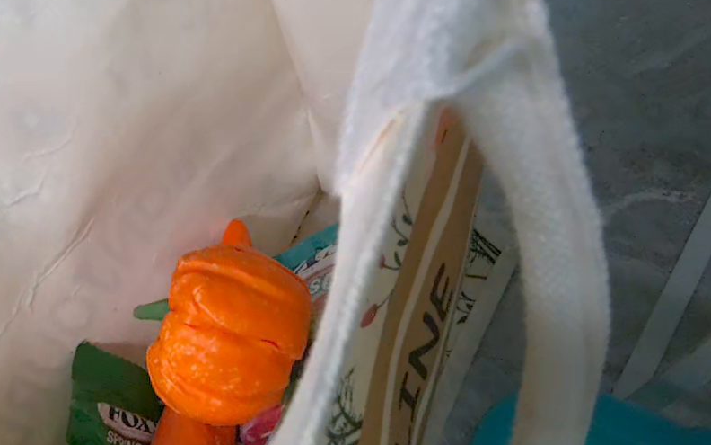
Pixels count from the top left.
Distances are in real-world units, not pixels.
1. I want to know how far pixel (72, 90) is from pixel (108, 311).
~4.1 inches
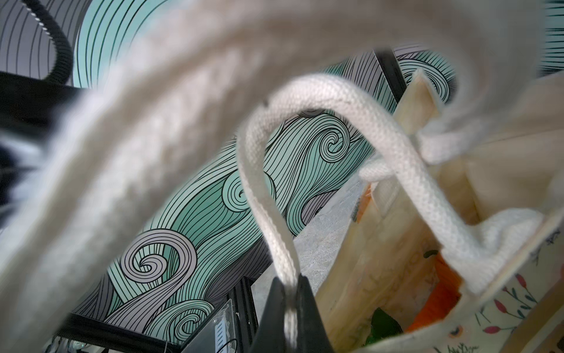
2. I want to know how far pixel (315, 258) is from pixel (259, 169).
~18.2 inches
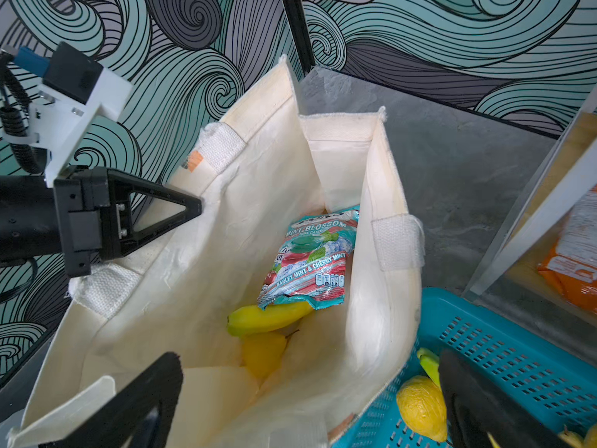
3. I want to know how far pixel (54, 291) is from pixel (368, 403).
~26.2 inches
